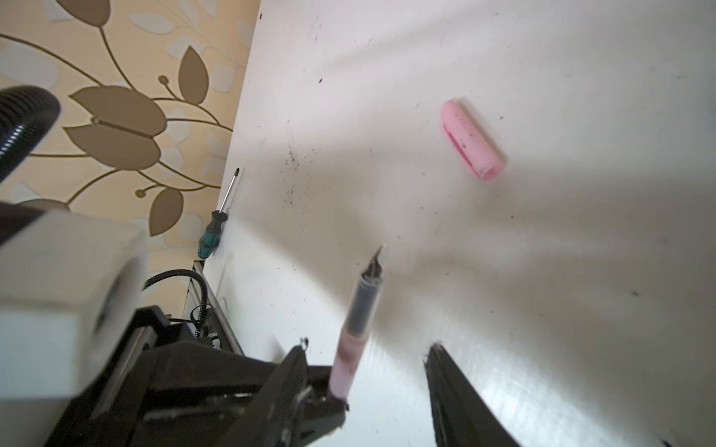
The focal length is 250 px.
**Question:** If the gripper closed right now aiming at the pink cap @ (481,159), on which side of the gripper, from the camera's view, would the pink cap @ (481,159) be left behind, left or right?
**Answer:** right

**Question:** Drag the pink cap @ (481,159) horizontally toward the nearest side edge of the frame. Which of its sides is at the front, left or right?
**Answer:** right

